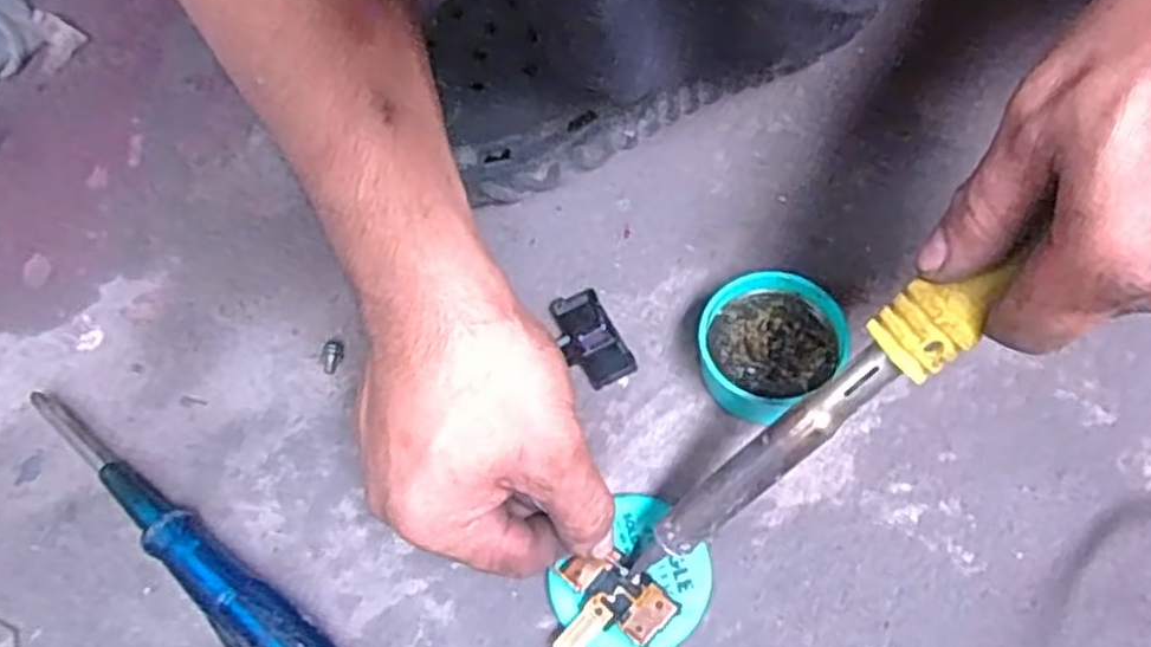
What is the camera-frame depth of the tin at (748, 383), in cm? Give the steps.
Opposite edges: (696, 347), (851, 347)
Actual span across the line of sight ≈ 6.6 cm
Apparent span = 851 - 696 = 155 px
Focal length ≈ 870 px
Distance from the camera = focal length * actual span / apparent span = 870 * 6.6 / 155 = 37.0 cm
